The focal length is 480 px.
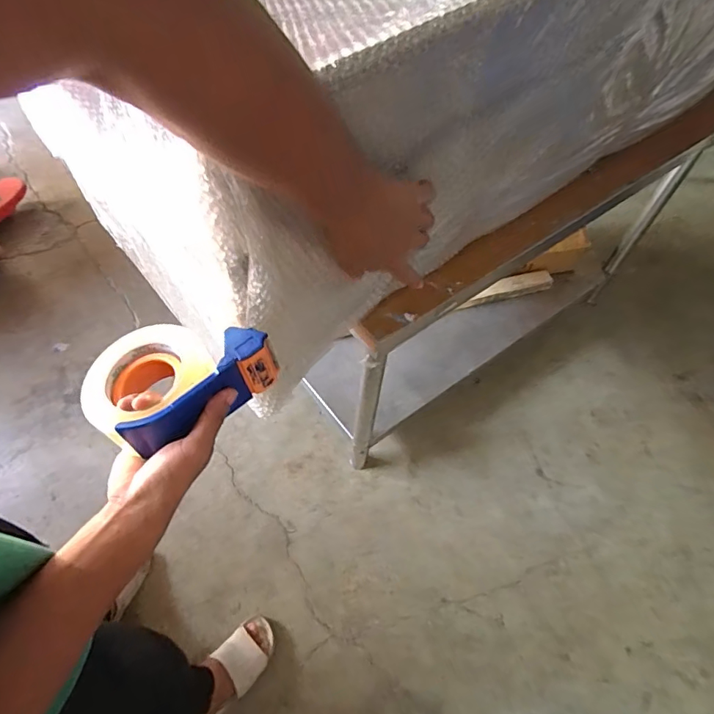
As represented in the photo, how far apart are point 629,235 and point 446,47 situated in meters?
1.360

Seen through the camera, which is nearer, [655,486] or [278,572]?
[278,572]

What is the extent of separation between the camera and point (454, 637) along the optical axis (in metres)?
1.151

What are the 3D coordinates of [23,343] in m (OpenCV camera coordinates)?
(-1.130, -0.043, 1.542)

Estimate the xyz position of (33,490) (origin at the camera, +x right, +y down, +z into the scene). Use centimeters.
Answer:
(-93.4, 38.7, 129.9)

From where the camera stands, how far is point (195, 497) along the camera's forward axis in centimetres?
125.6

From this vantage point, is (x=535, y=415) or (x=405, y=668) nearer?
(x=405, y=668)

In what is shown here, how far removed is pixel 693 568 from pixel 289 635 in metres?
1.044

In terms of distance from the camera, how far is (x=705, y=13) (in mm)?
729

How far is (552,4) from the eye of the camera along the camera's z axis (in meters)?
0.456

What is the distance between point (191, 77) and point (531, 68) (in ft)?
1.377

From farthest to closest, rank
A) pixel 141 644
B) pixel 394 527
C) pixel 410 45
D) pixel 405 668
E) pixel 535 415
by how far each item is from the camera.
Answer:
pixel 535 415, pixel 394 527, pixel 405 668, pixel 141 644, pixel 410 45

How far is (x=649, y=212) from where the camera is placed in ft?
4.821

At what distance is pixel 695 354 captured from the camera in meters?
1.680

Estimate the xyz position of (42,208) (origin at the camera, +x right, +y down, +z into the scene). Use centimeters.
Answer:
(-131.6, -62.0, 193.0)

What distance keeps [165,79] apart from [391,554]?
1.222 m

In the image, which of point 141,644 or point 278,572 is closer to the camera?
point 141,644

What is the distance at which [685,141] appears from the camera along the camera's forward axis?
1.061m

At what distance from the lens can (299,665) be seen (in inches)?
43.26

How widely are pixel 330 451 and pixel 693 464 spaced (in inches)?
40.06

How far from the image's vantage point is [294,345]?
21.14 inches

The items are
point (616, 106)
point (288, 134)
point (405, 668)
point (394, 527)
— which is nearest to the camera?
point (288, 134)

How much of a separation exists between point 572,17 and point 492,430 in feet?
3.770
